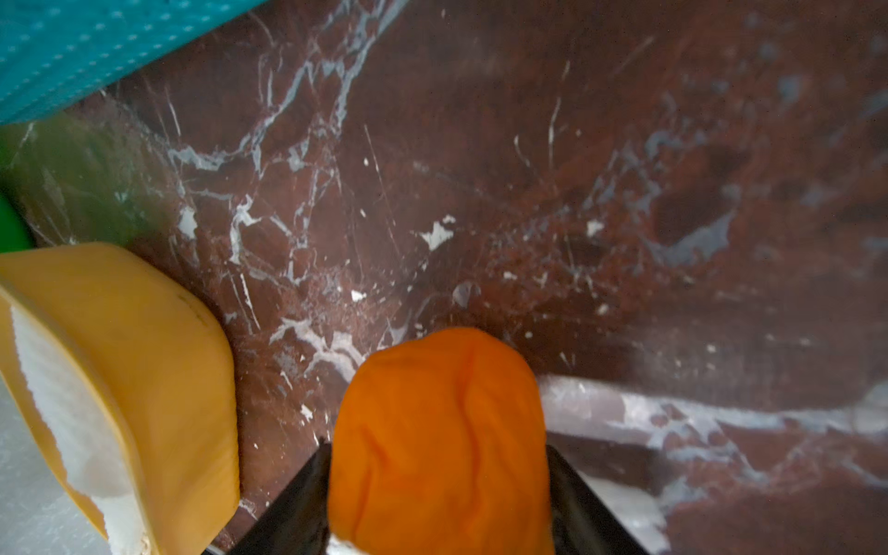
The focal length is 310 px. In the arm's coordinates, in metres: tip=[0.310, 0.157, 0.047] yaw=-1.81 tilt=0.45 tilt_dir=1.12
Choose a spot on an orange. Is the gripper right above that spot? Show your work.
Orange: pixel (439, 469)
Spot straight below the gripper: (477, 376)
Gap right in the image ≈ 0.009 m, after correcting for the viewing angle (in raw pixels, the point is left of the landing spot)
Gap up in the image ≈ 0.021 m, after correcting for the viewing angle (in raw pixels, the point is below the landing spot)
Image right, in the arm's axes = (cos(yaw), sin(yaw)) = (cos(-1.81), sin(-1.81)) = (-0.237, -0.972)
Image up, in the arm's axes = (-sin(yaw), cos(yaw)) = (0.972, -0.237)
Move = gap right × image right + gap up × image up = 0.009 × (-0.237, -0.972) + 0.021 × (0.972, -0.237) = (0.018, -0.014) m
Target = tip + move = (0.310, 0.157) + (0.018, -0.014) = (0.328, 0.143) m
Length of the move = √(0.018² + (-0.014)²) = 0.023 m
Lined up (within 0.02 m)? 0.023 ≥ 0.02, so no
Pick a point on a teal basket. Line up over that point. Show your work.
Teal basket: pixel (69, 45)
Spot straight below the gripper: (477, 376)
Gap right in the image ≈ -0.127 m
Gap up in the image ≈ 0.110 m
Image right, in the arm's axes = (cos(yaw), sin(yaw)) = (cos(-1.81), sin(-1.81)) = (-0.237, -0.972)
Image up, in the arm's axes = (-sin(yaw), cos(yaw)) = (0.972, -0.237)
Move = gap right × image right + gap up × image up = -0.127 × (-0.237, -0.972) + 0.110 × (0.972, -0.237) = (0.137, 0.097) m
Target = tip + move = (0.310, 0.157) + (0.137, 0.097) = (0.447, 0.254) m
Length of the move = √(0.137² + 0.097²) = 0.168 m
Already lined up (within 0.02 m)? 0.168 ≥ 0.02, so no
